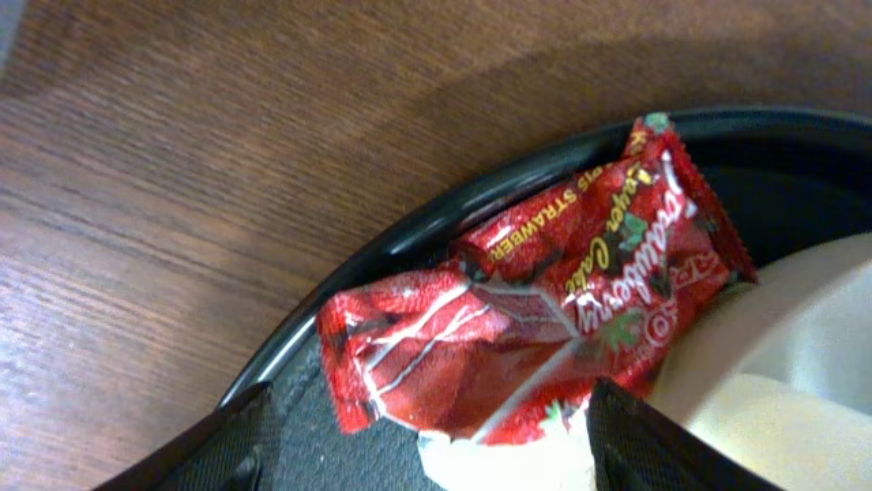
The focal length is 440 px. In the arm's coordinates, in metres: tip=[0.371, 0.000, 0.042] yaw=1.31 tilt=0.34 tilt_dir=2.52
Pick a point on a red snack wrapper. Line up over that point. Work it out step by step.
Red snack wrapper: at (470, 345)
Spot straight below the gripper: (421, 360)
Gap right in the picture ~ 0.013 m
Gap up in the picture ~ 0.005 m
Picture right, in the arm's axes = (cos(yaw), sin(yaw)) = (cos(1.31), sin(1.31)) = (0.258, 0.966)
Picture up, in the arm's axes = (-sin(yaw), cos(yaw)) = (-0.966, 0.258)
Move = gap right * picture right + gap up * picture up = 0.013 * (0.258, 0.966) + 0.005 * (-0.966, 0.258) = (-0.001, 0.014) m
Target = tip + move = (0.371, 0.000) + (-0.001, 0.014) = (0.370, 0.014) m
Distance to move = sqrt((-0.001)**2 + 0.014**2) = 0.014 m
Lined up before the move (within 0.02 m)? 0.014 < 0.02, so yes
